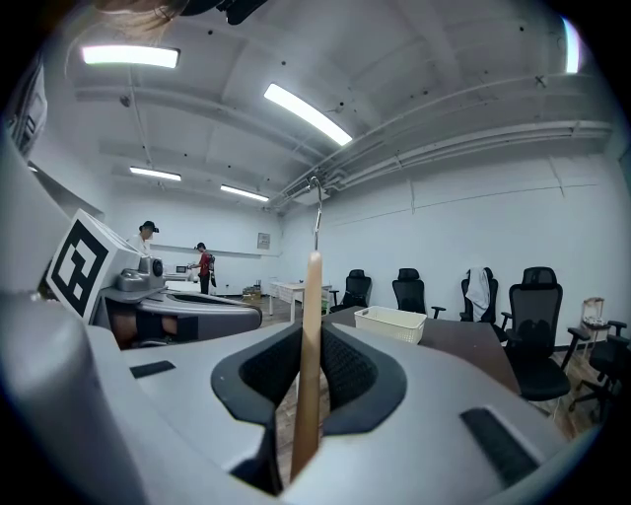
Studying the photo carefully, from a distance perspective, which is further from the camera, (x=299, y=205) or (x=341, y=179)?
(x=299, y=205)

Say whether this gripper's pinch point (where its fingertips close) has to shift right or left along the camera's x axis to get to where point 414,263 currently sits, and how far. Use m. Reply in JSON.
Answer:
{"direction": "right", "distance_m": 1.589}

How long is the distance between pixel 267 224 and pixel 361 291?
13.243 ft

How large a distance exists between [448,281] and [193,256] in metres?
5.811

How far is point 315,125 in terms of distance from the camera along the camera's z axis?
1517mm

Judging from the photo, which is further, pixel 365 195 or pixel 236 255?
pixel 236 255

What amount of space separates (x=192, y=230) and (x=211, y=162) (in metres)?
2.034

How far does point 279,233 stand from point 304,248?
5.431ft

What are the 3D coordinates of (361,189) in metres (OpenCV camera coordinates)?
(1.004, -1.334, 3.084)

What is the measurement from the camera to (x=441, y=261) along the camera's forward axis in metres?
1.811

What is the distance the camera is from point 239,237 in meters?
4.537

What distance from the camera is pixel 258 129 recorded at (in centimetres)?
210.6

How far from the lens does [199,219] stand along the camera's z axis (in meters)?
3.714

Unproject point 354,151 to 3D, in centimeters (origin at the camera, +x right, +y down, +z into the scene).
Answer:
(73.7, -188.8, 249.7)

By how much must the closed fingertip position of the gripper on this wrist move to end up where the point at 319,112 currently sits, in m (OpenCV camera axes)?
(0.053, -1.602, 1.221)

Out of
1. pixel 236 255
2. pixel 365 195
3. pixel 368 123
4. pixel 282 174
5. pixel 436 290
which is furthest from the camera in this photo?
pixel 236 255

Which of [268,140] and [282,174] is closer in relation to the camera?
[268,140]

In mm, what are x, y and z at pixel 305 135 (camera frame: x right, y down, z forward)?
(-201, -2162, 2402)

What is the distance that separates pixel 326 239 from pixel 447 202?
8.674 ft

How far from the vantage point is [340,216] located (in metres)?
3.476

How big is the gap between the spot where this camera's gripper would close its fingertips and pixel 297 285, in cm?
297.4

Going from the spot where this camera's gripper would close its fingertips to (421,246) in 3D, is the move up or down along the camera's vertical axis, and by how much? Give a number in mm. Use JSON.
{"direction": "up", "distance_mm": 118}

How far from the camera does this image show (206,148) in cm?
235.6

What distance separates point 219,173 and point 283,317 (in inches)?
149.27

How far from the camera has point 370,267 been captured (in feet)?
9.006

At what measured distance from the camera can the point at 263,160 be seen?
2.959m

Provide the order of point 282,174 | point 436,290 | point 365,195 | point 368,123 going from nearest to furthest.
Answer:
point 436,290, point 368,123, point 365,195, point 282,174
